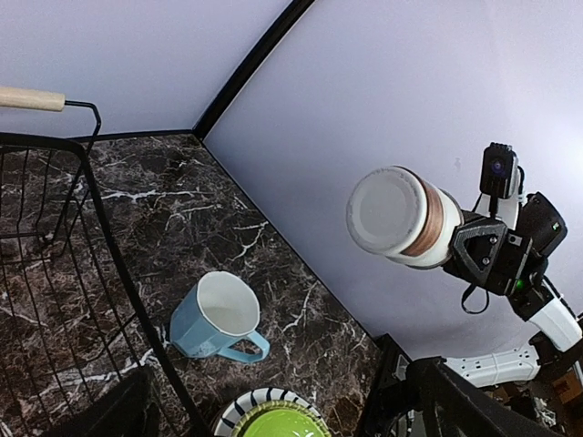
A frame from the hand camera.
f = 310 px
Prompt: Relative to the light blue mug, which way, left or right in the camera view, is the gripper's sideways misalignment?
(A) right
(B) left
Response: A

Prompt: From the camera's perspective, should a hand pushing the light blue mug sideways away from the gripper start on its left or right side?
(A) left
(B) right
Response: B

